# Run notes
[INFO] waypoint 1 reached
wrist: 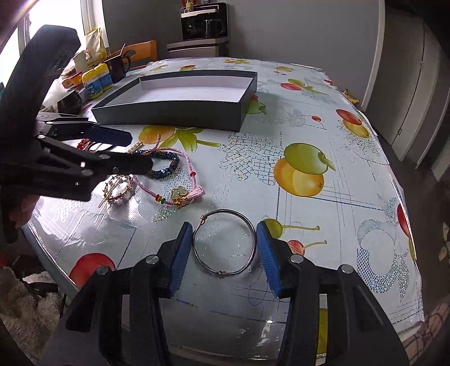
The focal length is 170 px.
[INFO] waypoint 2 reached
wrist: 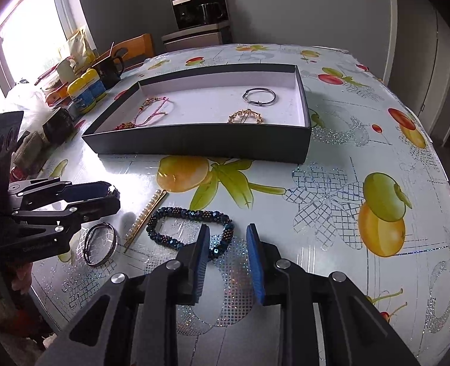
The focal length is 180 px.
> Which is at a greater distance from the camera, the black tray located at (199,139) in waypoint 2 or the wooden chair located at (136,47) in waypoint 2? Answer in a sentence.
Depth comparison of the black tray located at (199,139) in waypoint 2 and the wooden chair located at (136,47) in waypoint 2: the farther is the wooden chair.
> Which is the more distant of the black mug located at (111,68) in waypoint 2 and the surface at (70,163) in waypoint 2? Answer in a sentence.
Comparing the black mug located at (111,68) in waypoint 2 with the surface at (70,163) in waypoint 2, the object at greater depth is the black mug located at (111,68) in waypoint 2.
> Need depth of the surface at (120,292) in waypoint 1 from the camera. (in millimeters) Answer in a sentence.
The surface at (120,292) in waypoint 1 has a depth from the camera of 58 millimeters.
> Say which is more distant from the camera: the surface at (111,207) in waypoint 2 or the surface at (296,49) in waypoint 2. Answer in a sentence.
Given the surface at (111,207) in waypoint 2 and the surface at (296,49) in waypoint 2, the farther one from the lens is the surface at (296,49) in waypoint 2.
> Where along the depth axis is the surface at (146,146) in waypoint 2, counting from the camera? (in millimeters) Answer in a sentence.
The scene depth at the surface at (146,146) in waypoint 2 is 189 millimeters.
